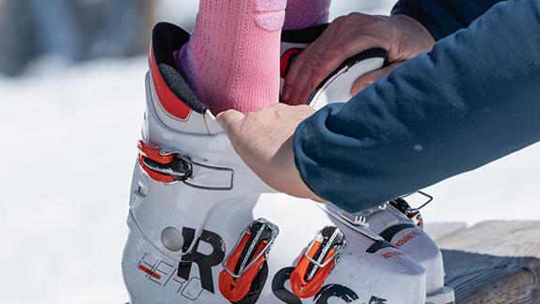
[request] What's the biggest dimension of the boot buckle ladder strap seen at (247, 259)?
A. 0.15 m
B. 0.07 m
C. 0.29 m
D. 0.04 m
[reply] B
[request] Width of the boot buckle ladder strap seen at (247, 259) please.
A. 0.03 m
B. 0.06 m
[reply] A
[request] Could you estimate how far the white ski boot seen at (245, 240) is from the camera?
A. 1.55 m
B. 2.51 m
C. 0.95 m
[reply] A
